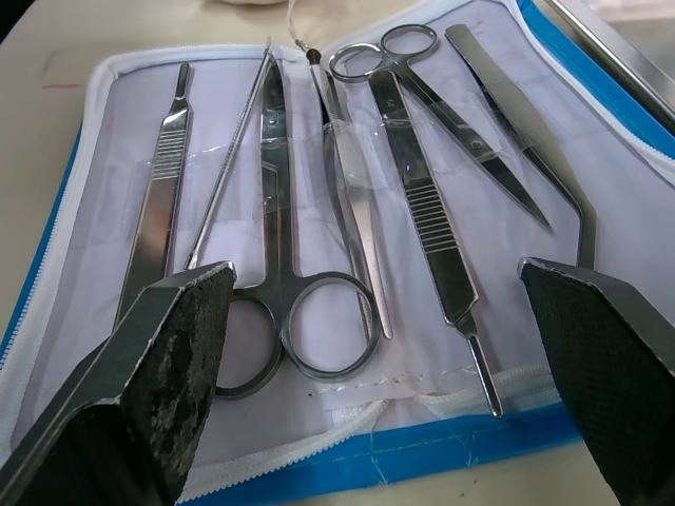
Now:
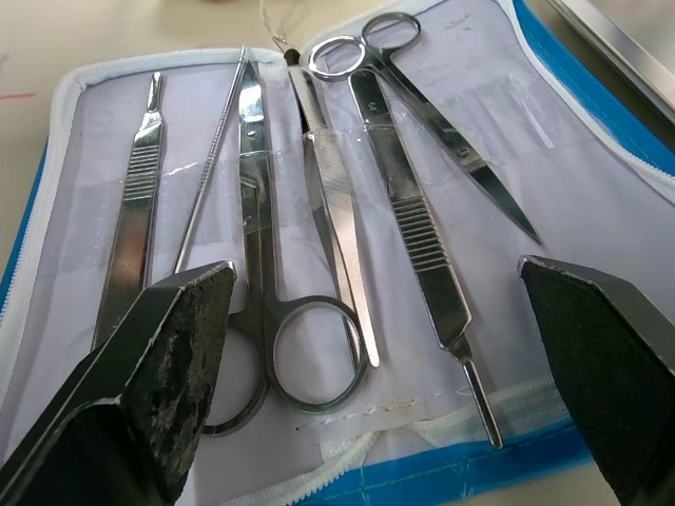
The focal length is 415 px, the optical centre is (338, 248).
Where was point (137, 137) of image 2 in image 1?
[165, 122]
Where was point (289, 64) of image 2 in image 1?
[311, 63]
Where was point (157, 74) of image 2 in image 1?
[185, 64]
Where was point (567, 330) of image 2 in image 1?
on the gripper
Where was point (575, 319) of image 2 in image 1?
on the gripper
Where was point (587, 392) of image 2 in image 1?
on the gripper
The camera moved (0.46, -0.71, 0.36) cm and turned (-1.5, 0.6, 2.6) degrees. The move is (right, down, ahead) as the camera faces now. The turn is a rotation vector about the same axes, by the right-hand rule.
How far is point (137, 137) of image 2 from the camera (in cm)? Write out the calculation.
Same point in image 1: (165, 122)
Lens distortion: small
Without the rotation = (165, 122) rotated by (1.5, -0.6, -2.6) degrees = (153, 118)
Shift in y = 118 − 137 = -19 px
Pixels from centre = 118 − 248 = -130 px
Depth = (focal length × move down − pixels from centre × move ahead) / shift = (415 × (-0.71) − (-130) × 0.36) / (-19) = (-294.65 − (-46.8)) / (-19) = -247.85 / (-19) = 13.0 cm
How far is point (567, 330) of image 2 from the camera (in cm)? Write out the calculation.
Same point in image 1: it moves with the camera, so can't triangulate
Depth by eye ≈ 7.8 cm
